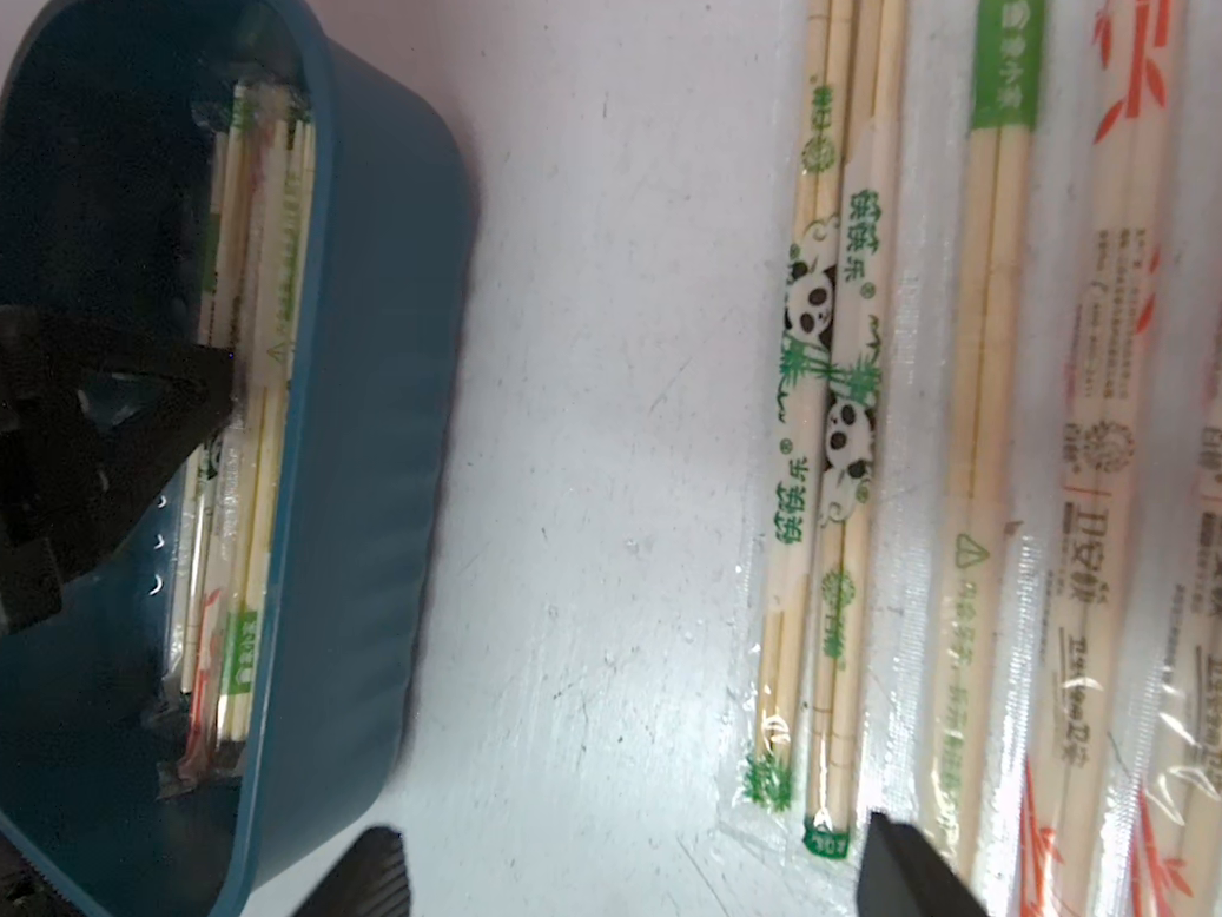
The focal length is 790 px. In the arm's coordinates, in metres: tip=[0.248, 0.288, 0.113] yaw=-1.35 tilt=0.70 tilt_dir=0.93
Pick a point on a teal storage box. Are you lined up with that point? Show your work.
Teal storage box: at (134, 52)
Going straight down, the gripper lands at: (864, 678)
Error right in the image ≈ -0.215 m
Error up in the image ≈ 0.164 m
Image right, in the arm's axes = (cos(yaw), sin(yaw)) = (cos(-1.35), sin(-1.35)) = (0.219, -0.976)
Image up, in the arm's axes = (-sin(yaw), cos(yaw)) = (0.976, 0.219)
Move = error right × image right + error up × image up = -0.215 × (0.219, -0.976) + 0.164 × (0.976, 0.219) = (0.113, 0.246) m
Goal = tip + move = (0.248, 0.288) + (0.113, 0.246) = (0.361, 0.534) m
Distance to move = √(0.113² + 0.246²) = 0.271 m
Lined up (within 0.02 m)? 0.271 ≥ 0.02, so no
